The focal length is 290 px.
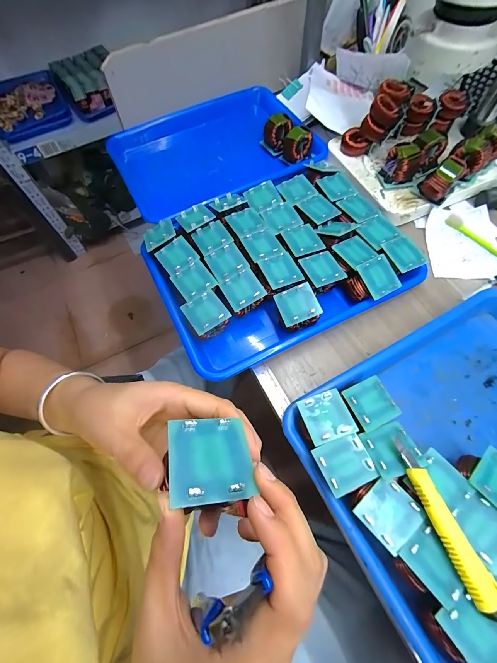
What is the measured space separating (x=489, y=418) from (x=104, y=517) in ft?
1.414

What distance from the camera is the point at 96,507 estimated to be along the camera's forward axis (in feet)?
0.900

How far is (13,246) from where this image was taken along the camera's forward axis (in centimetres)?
144.5

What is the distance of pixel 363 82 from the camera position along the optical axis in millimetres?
568

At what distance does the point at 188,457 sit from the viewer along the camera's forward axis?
0.146 metres

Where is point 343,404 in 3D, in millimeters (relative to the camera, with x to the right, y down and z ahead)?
(94, 75, 285)

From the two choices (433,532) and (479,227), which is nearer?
(433,532)

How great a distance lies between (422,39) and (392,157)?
129 mm

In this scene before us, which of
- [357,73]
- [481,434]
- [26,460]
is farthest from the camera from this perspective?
[357,73]

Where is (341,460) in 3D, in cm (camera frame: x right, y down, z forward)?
(8.7, 12.2, 26.5)

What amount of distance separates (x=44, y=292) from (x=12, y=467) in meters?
1.611

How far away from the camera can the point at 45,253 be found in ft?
4.878

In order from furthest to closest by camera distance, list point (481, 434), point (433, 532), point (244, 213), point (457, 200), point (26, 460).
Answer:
point (457, 200) → point (244, 213) → point (481, 434) → point (433, 532) → point (26, 460)

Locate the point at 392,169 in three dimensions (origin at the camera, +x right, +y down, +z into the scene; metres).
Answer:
(0.213, -0.239, 0.444)

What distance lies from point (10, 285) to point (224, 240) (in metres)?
1.657

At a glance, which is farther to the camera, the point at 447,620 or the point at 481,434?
the point at 481,434

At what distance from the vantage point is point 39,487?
204 millimetres

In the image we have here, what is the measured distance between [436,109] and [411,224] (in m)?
0.189

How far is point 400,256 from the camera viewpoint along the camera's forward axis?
371 mm

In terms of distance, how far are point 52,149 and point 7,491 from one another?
4.238 feet

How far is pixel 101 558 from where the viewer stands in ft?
0.839

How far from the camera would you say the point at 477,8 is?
309mm

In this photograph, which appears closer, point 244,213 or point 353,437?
point 353,437
